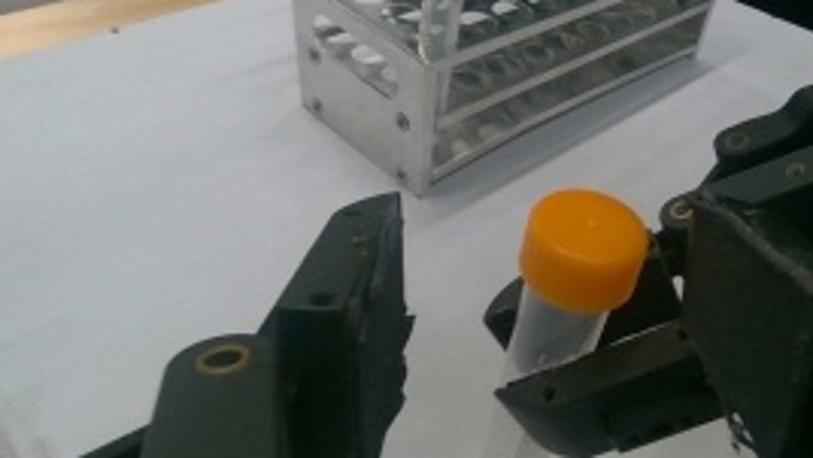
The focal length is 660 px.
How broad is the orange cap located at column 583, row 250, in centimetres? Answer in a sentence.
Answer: The physical width of the orange cap located at column 583, row 250 comes out to 1.9 cm.
